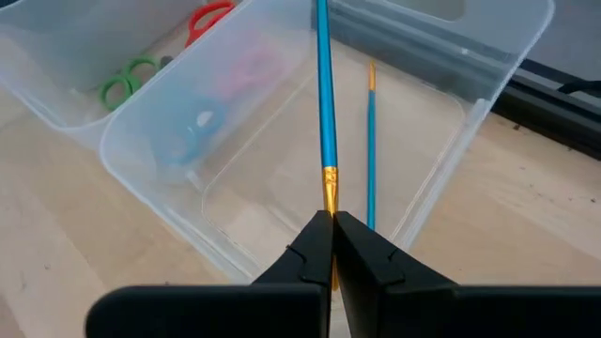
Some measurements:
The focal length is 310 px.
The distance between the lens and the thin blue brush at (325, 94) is 0.125 meters.
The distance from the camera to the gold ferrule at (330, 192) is 0.112 meters.
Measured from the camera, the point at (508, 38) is 0.167 meters away.
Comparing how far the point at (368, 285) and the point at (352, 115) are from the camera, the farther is the point at (352, 115).
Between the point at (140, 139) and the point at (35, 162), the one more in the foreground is the point at (140, 139).
